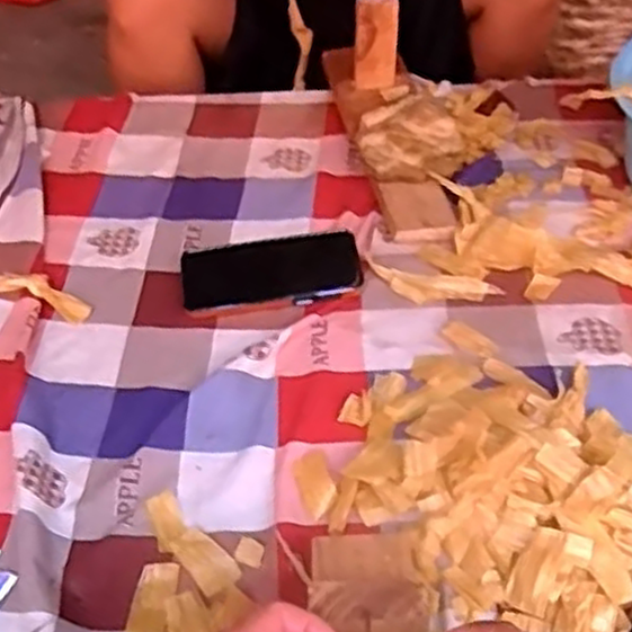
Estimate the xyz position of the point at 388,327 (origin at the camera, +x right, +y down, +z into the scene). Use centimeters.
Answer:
(6.3, 1.1, 72.6)

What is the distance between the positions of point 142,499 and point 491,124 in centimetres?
54.7

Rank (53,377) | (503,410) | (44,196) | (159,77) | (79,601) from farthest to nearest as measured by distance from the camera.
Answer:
(159,77) → (44,196) → (53,377) → (503,410) → (79,601)

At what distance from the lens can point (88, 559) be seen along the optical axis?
57.3 cm

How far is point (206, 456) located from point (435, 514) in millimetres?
182

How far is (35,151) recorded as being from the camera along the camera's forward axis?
36.40 inches

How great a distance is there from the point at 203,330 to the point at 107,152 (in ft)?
0.977

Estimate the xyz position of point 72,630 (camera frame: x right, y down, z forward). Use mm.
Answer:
(-159, 205, 517)

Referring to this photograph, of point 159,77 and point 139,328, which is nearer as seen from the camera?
point 139,328

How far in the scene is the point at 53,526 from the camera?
58.6cm

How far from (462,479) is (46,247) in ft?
1.563

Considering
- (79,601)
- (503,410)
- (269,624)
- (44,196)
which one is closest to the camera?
(269,624)

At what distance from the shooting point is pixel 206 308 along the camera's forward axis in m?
0.741

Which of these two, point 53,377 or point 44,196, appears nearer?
point 53,377

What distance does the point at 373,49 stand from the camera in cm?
89.0

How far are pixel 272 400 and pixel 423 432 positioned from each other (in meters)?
0.129

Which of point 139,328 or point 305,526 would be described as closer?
point 305,526

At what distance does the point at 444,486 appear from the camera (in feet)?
1.890

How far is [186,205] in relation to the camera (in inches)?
33.83

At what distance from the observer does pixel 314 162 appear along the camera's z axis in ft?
2.952

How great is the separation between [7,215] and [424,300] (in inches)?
17.07

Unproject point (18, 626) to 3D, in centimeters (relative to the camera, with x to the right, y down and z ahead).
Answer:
(-20.1, 21.0, 53.5)

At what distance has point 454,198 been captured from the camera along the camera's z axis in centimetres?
82.1
